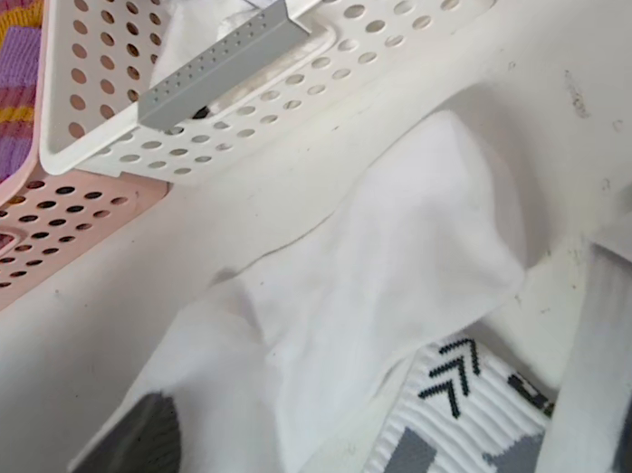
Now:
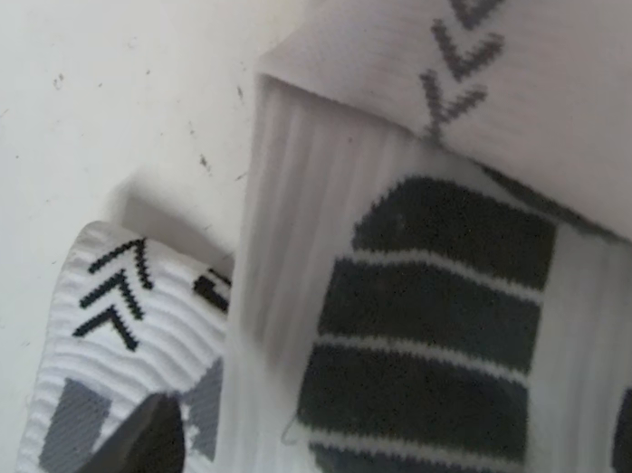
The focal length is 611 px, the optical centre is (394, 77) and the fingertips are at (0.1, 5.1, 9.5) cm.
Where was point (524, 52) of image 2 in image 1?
out of view
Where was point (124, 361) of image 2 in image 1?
[448, 424]
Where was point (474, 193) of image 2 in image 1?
out of view
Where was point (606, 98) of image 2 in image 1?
out of view
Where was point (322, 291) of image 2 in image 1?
out of view
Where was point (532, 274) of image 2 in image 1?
out of view
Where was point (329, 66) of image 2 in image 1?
out of view
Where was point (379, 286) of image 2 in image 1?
out of view
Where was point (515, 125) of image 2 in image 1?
out of view
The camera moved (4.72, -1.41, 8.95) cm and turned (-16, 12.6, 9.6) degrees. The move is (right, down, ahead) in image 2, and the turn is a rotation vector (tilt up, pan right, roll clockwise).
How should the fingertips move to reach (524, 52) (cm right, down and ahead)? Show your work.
Match in image 1: out of view, so can't triangulate
Depth by eye ≈ 9.6 cm
Right of the camera = (x - centre x) · depth / focal length = (524 - 394) · 9.6 / 611 = 2.0 cm
Down from the camera = (y - centre y) · depth / focal length = (52 - 77) · 9.6 / 611 = -0.4 cm
From the fingertips = (right, down, depth) - fingertips = (2.0, -0.4, 9.6) - (0.1, 5.1, 9.5) = (1.9, -5.5, 0.1) cm
Between the fingers? no
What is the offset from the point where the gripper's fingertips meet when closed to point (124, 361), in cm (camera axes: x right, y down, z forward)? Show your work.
Match in image 1: (448, 424)
Lens distortion: small
Without the rotation = (448, 424) rotated by (16, -12.6, -9.6) degrees = (352, 223)
Disparity in x = 352 - 124 = 228 px
Pixels from centre = 352 - 394 = -42 px
Depth = (focal length · move right - pixels from centre · move ahead) / disparity = (611 · 4.72 - (-42) · 8.95) / 228 = (2883.92 - (-375.9)) / 228 = 3259.82 / 228 = 14.3 cm
Right of the camera ≈ -6.3 cm
Down from the camera ≈ 6.2 cm
From the fingertips = (right, down, depth) - fingertips = (-6.3, 6.2, 14.3) - (0.1, 5.1, 9.5) = (-6.4, 1.1, 4.8) cm
Between the fingers? no
